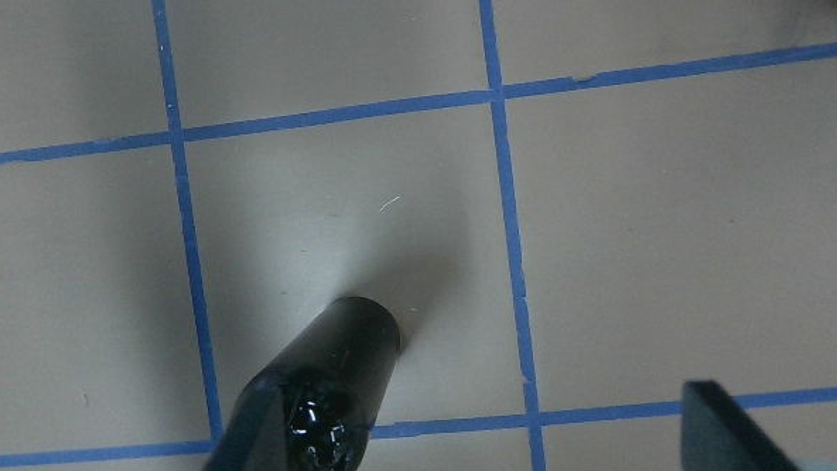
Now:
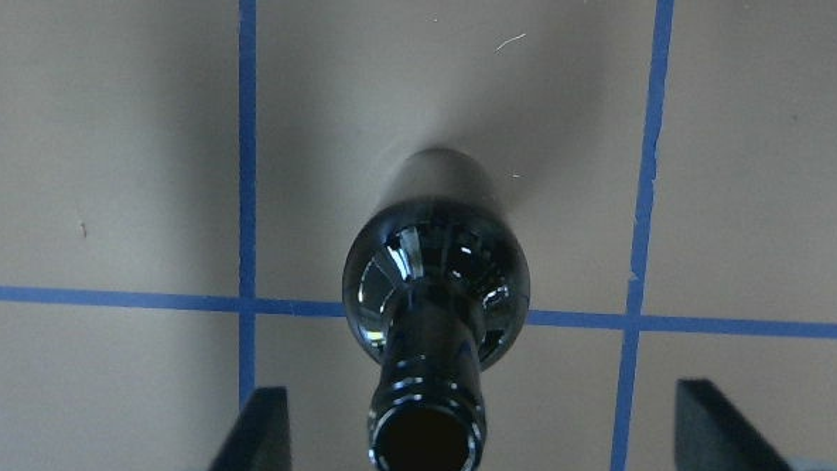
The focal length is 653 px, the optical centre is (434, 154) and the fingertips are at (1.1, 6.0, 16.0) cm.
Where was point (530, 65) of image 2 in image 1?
[408, 220]
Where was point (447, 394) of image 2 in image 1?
out of view
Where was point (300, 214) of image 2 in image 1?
[248, 364]
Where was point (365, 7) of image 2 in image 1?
[273, 196]
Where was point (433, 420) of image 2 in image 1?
out of view
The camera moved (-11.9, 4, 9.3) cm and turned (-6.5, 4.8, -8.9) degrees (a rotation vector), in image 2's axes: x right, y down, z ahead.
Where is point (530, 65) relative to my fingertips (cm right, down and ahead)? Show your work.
Match in image 1: (408, 220)
Lens distortion: small
Without the rotation = (408, 220) rotated by (6.5, -4.8, 8.9) degrees = (349, 137)
Shift in x = 349 − 530 = -181 px
Pixels from centre = 349 − 434 = -85 px
Depth = (focal length × move right − pixels from centre × move ahead) / shift = (653 × (-11.9) − (-85) × 9.3) / (-181) = (-7770.7 − (-790.5)) / (-181) = -6980.2 / (-181) = 38.6 cm
Right of the camera = (x − centre x) × depth / focal length = (530 − 434) × 38.6 / 653 = 5.7 cm
Down from the camera = (y − centre y) × depth / focal length = (65 − 154) × 38.6 / 653 = -5.3 cm
From the fingertips = (right, down, depth) − fingertips = (5.7, -5.3, 38.6) − (1.1, 6.0, 16.0) = (4.6, -11.3, 22.6) cm
Would the fingertips close on that exact spot? no
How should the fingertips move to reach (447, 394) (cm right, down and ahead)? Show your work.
Match in image 1: out of view, so can't triangulate
Depth ≈ 15.8 cm
Right of the camera = (x − centre x) × depth / focal length = (447 − 434) × 15.8 / 653 = 0.3 cm
Down from the camera = (y − centre y) × depth / focal length = (394 − 154) × 15.8 / 653 = 5.8 cm
From the fingertips = (right, down, depth) − fingertips = (0.3, 5.8, 15.8) − (1.1, 6.0, 16.0) = (-0.8, -0.2, -0.2) cm
Would the fingertips close on that exact spot? yes
